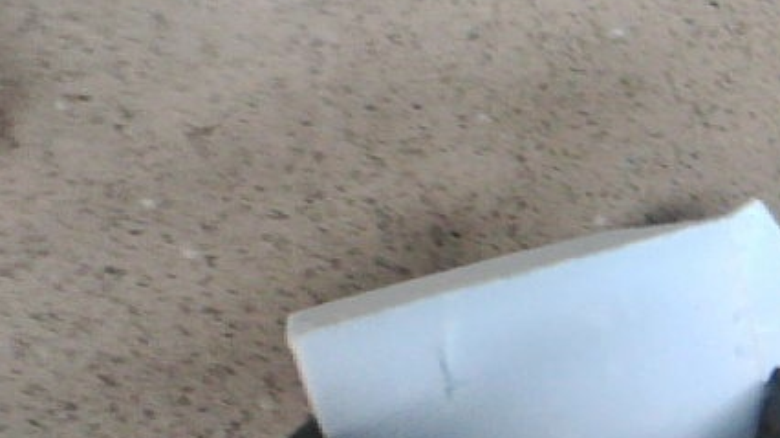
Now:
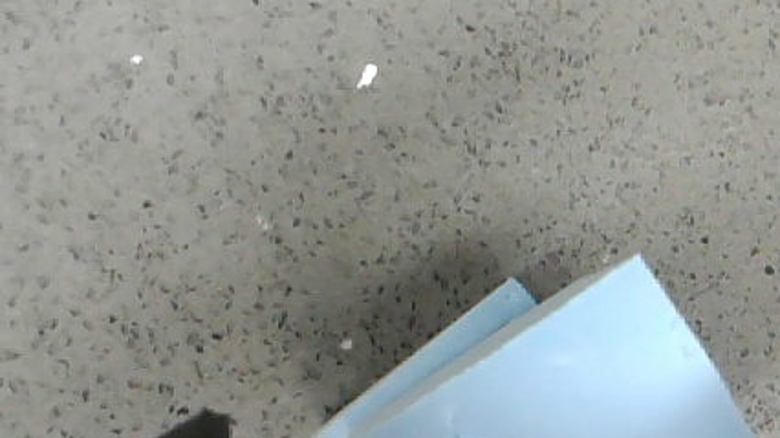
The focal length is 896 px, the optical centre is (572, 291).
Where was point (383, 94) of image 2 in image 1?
[632, 46]
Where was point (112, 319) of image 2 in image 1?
[377, 199]
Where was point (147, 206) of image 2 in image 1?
[421, 105]
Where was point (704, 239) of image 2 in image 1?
out of view
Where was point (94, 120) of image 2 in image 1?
[389, 21]
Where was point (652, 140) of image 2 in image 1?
out of view
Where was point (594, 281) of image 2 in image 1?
moved
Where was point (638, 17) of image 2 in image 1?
out of view
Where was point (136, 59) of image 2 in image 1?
out of view
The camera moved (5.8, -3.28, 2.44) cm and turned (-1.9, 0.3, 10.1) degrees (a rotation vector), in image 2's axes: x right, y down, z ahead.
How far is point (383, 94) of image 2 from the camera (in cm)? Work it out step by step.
Same point in image 1: (632, 46)
Lens distortion: small
With the camera's turn undone = (632, 46) rotated by (1.9, -0.3, -10.1) degrees = (581, 8)
Parallax in x = 581 − 383 = 198 px
Pixels from centre = 581 − 572 = 9 px
Depth = (focal length × move right − pixels from centre × move ahead) / parallax = (896 × 5.8 − 9 × 2.44) / 198 = (5196.8 − 21.96) / 198 = 5174.84 / 198 = 26.1 cm
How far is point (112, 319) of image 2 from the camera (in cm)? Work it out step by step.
Same point in image 1: (377, 199)
Lens distortion: small
With the camera's turn undone = (377, 199) rotated by (1.9, -0.3, -10.1) degrees = (356, 205)
Parallax in x = 356 − 112 = 244 px
Pixels from centre = 356 − 572 = -216 px
Depth = (focal length × move right − pixels from centre × move ahead) / parallax = (896 × 5.8 − (-216) × 2.44) / 244 = (5196.8 − (-527.04)) / 244 = 5723.84 / 244 = 23.5 cm
